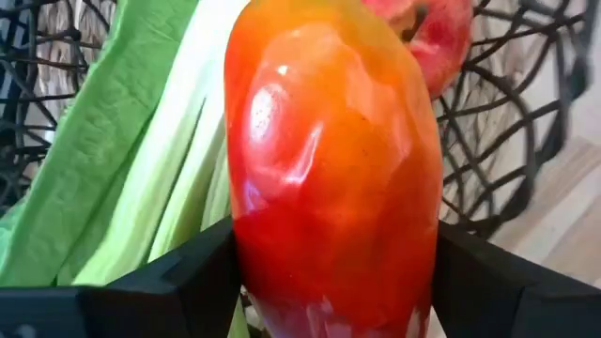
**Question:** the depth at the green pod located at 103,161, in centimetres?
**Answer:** It's 14.4 centimetres away.

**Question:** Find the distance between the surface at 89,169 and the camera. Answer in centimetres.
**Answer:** I'd estimate 14.1 centimetres.

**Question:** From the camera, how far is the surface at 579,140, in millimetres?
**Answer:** About 217 millimetres.

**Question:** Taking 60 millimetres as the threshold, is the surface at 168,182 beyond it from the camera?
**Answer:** Yes.

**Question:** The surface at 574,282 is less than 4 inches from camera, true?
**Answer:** Yes.

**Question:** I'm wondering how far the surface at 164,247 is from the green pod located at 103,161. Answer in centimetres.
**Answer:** They're about 5.2 centimetres apart.

